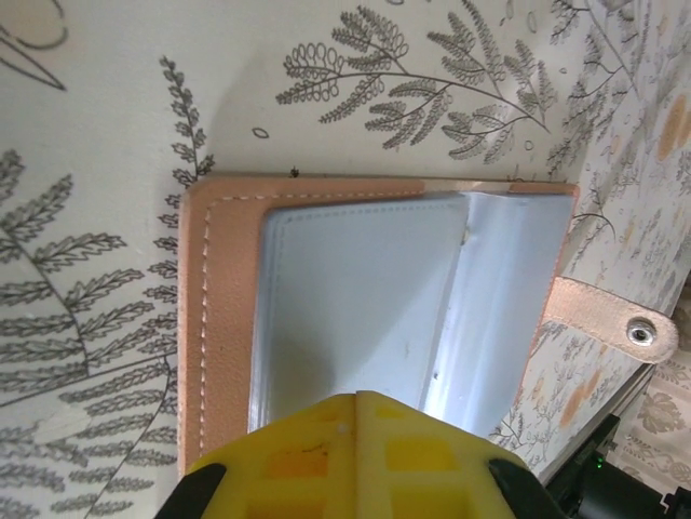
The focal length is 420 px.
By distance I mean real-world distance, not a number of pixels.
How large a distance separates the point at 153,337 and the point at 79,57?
4.4 cm

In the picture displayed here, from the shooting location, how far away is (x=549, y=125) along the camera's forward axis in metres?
0.145

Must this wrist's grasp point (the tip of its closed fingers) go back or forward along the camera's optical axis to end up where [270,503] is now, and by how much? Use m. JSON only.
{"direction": "back", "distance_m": 0.034}

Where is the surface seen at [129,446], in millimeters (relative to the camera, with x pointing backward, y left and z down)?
(-75, 40, 34)

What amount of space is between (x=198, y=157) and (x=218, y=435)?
0.054m

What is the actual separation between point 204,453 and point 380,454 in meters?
0.040

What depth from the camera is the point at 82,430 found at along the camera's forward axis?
0.069 meters

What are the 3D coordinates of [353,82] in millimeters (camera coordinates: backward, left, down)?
(-83, -1, -35)

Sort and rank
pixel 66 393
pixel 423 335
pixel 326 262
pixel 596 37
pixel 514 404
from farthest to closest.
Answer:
pixel 514 404 → pixel 596 37 → pixel 423 335 → pixel 326 262 → pixel 66 393

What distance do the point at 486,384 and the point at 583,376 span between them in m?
0.211

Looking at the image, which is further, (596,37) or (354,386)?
(596,37)

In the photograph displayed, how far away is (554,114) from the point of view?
0.476ft

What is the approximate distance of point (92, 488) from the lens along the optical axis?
7.3cm

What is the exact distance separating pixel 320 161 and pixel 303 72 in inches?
0.65

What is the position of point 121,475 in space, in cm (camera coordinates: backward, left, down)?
(-7.6, 4.2, 3.9)

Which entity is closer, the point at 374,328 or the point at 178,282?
the point at 178,282

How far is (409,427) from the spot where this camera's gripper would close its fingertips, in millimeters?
22

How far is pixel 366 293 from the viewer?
0.318ft

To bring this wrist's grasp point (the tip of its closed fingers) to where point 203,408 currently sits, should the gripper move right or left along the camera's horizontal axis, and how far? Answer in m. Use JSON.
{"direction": "left", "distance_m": 0.030}

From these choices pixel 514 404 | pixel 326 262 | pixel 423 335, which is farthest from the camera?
pixel 514 404

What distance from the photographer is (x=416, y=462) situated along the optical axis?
0.073 m

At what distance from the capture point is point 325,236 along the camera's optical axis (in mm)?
83

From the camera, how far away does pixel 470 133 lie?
0.115 meters

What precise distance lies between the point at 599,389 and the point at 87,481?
411 mm

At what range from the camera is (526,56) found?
0.399ft

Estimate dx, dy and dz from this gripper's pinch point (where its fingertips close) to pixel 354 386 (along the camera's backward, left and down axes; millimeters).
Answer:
(-11, 0, -3)

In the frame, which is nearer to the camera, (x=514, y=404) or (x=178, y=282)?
(x=178, y=282)
